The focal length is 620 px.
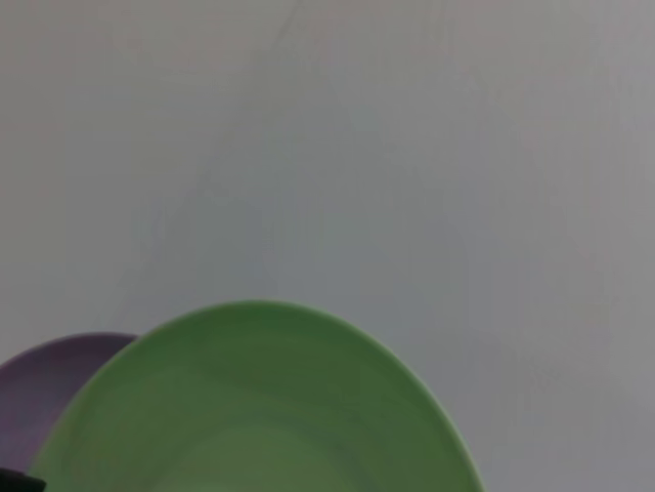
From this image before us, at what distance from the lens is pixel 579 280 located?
548mm

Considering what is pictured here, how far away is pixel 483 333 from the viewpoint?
1.791ft

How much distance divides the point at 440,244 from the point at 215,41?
32.3cm

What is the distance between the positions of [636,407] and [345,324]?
0.248m

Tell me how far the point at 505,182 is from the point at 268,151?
0.231 metres

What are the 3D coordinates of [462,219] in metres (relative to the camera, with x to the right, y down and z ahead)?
(0.119, -0.026, 0.576)

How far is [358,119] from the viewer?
617 millimetres

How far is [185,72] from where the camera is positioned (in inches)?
25.75

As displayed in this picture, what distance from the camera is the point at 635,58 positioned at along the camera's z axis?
23.41 inches

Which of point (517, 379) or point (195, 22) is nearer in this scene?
point (517, 379)

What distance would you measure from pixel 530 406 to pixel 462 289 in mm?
113

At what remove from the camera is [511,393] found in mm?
529

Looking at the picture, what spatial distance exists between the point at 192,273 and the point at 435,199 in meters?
0.241

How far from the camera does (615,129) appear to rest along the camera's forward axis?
1.901 ft

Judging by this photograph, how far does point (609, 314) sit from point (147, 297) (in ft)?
1.365

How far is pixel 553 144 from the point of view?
58.4 cm

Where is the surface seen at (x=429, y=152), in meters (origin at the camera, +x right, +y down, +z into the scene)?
(0.092, -0.092, 0.598)

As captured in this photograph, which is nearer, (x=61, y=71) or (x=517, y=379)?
(x=517, y=379)

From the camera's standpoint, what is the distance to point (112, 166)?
631 mm

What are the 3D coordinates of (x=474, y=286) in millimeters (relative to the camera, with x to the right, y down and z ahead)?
(126, 35, 558)
